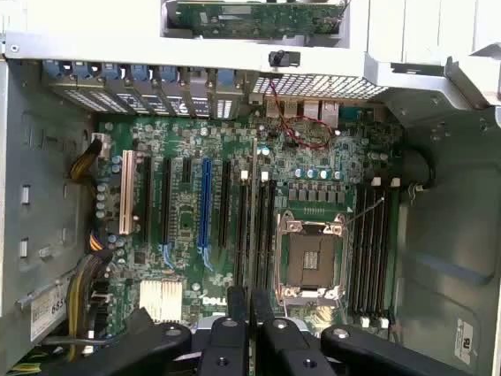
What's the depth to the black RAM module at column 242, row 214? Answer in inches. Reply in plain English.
Maybe 14.4 inches.
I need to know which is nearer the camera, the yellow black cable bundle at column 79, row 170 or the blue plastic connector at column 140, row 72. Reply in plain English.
Looks like the blue plastic connector.
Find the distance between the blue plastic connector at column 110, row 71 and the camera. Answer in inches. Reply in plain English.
I'd estimate 9.4 inches.
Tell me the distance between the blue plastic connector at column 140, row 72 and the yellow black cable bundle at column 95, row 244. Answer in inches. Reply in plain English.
Around 6.7 inches, point to point.
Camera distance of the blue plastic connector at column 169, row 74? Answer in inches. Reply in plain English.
It's about 9.5 inches away.
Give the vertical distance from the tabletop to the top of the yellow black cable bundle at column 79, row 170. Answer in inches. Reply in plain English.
Its top is 2.8 inches up.
